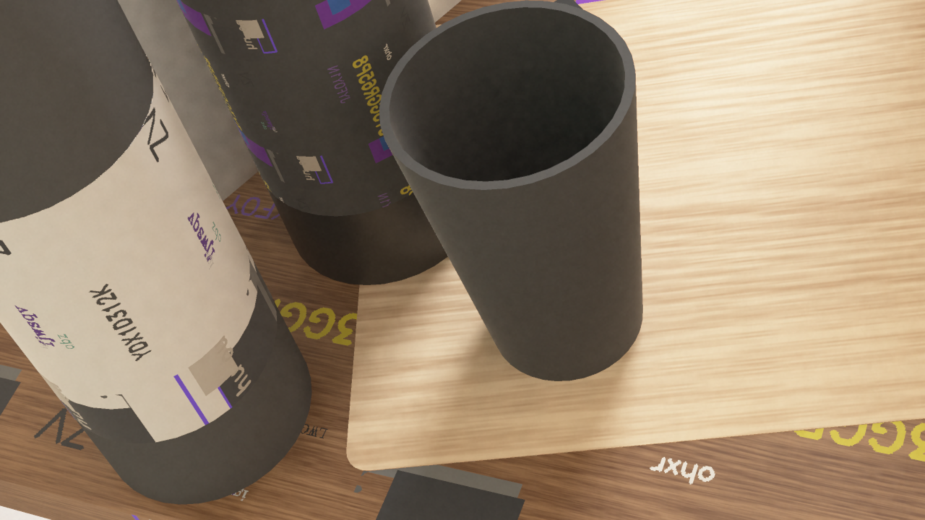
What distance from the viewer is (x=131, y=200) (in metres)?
0.40

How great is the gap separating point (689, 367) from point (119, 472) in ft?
0.64

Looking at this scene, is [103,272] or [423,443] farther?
[423,443]

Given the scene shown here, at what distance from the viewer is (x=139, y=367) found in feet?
1.45

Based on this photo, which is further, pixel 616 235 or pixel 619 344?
pixel 619 344

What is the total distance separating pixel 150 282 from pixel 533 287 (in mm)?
113

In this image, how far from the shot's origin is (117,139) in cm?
39.1

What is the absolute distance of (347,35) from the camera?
45.6 cm

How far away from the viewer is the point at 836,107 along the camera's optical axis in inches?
21.67

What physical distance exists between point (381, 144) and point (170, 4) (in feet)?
0.32

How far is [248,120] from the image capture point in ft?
1.61

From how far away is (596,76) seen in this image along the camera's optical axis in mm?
456

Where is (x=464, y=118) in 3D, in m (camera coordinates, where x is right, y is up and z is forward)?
(0.001, 0.045, 0.475)

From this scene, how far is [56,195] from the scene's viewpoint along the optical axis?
38.6 cm

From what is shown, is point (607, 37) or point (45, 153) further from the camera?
point (607, 37)

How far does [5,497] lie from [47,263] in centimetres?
17.5

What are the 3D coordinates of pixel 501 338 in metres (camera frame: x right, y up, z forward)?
(0.013, -0.026, 0.491)
